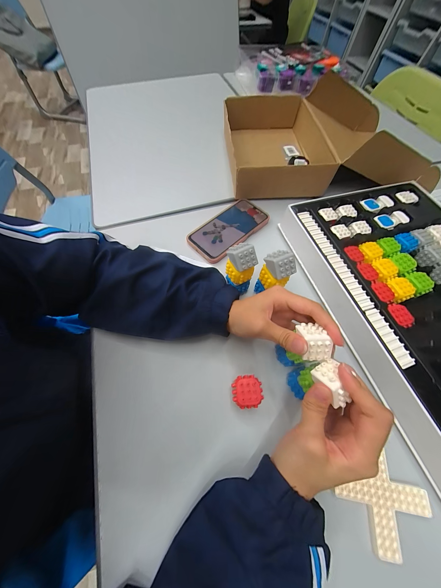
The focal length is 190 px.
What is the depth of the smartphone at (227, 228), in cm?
38.3
